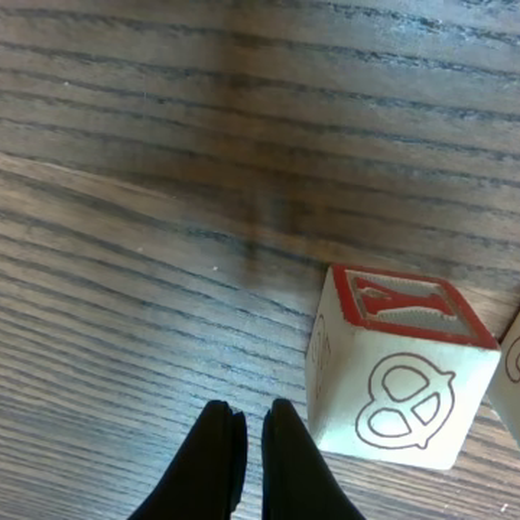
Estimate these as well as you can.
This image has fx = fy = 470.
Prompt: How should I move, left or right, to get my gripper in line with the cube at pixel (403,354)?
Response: Right

